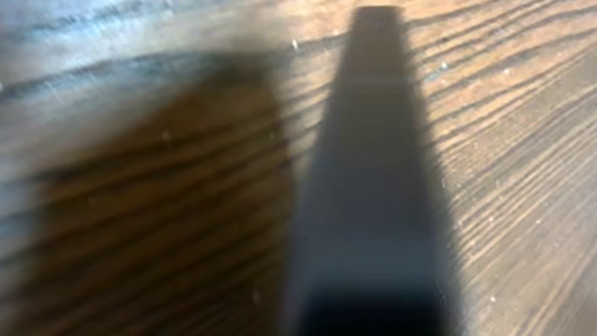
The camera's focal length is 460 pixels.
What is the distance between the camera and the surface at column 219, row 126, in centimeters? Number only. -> 9.8
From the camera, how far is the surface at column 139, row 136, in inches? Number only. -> 3.5
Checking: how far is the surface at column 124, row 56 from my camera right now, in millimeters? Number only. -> 85
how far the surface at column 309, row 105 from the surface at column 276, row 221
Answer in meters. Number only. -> 0.029
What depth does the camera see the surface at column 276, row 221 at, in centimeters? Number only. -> 11.0
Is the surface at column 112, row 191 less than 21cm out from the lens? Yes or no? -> yes
